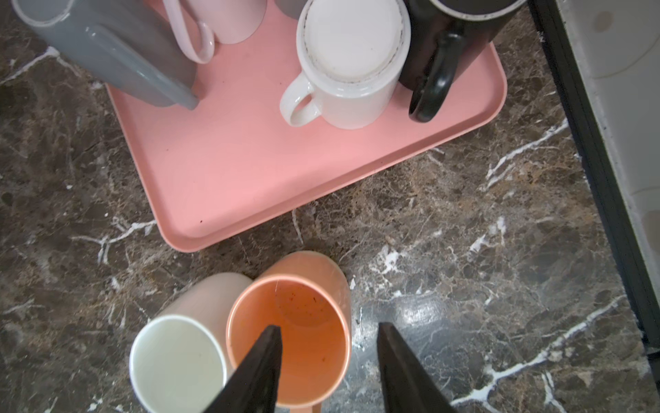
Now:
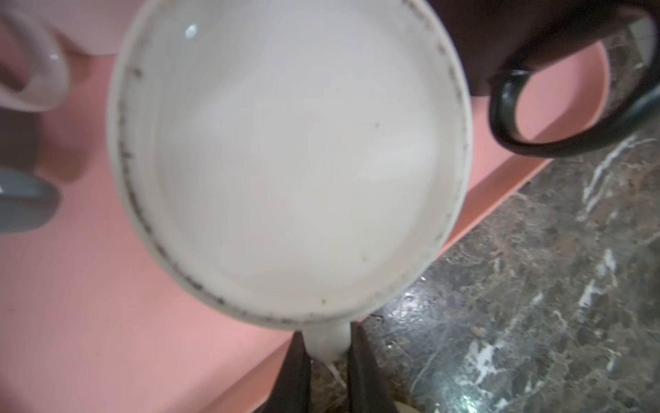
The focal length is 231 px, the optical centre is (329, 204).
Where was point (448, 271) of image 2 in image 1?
[377, 196]
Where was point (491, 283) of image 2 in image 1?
[404, 212]
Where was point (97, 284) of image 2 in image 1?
[202, 148]
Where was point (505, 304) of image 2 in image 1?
[412, 229]
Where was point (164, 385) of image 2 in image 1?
[217, 206]
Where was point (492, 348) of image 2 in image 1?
[397, 254]
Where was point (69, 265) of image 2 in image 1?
[193, 136]
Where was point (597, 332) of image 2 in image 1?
[481, 273]
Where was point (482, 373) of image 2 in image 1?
[387, 268]
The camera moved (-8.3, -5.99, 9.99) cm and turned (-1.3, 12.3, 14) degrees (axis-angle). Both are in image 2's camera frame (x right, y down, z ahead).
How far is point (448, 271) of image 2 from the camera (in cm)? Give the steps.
Same point in image 1: (377, 196)
Lens distortion: small
Without the rotation = (377, 196) rotated by (1.3, -12.3, -14) degrees = (323, 186)
Disparity in x = 323 - 448 = -125 px
Pixels from centre = 323 - 329 = -6 px
Depth = (focal length × move right - pixels from centre × move ahead) / disparity = (231 × (-8.3) - (-6) × 9.99) / (-125) = (-1917.3 - (-59.94)) / (-125) = -1857.36 / (-125) = 14.9 cm
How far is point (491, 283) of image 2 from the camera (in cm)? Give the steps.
Same point in image 1: (404, 212)
Lens distortion: small
Without the rotation = (404, 212) rotated by (1.3, -12.3, -14) degrees = (352, 195)
Disparity in x = 352 - 491 = -139 px
Pixels from centre = 352 - 329 = 23 px
Depth = (focal length × move right - pixels from centre × move ahead) / disparity = (231 × (-8.3) - 23 × 9.99) / (-139) = (-1917.3 - 229.77) / (-139) = -2147.07 / (-139) = 15.4 cm
